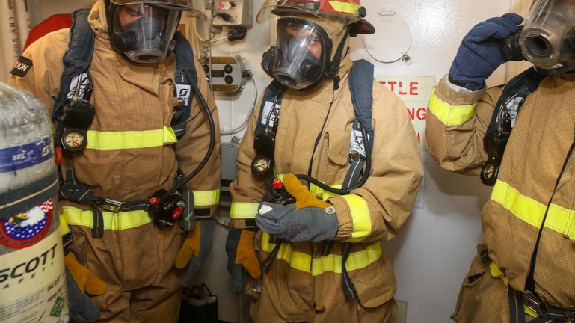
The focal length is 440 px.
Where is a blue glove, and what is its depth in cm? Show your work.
Location: (297, 222)
Edge pixels: (256, 217), (338, 226)
Apparent span = sqrt((338 - 256)^2 + (226 - 217)^2) = 82 px
Physical span: about 19.1 cm
Depth = focal length * physical span / apparent span = 440 * 19.1 / 82 = 102.5 cm
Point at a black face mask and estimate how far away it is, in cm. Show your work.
Location: (143, 31)
Edge pixels: (109, 29), (174, 34)
Apparent span = sqrt((174 - 109)^2 + (34 - 29)^2) = 65 px
Physical span: about 16.5 cm
Depth = focal length * physical span / apparent span = 440 * 16.5 / 65 = 111.7 cm
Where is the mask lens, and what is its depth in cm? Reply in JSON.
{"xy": [567, 28], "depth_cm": 84.9}
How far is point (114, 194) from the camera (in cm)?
114.8
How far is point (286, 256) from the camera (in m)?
1.188
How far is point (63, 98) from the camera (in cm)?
109.9
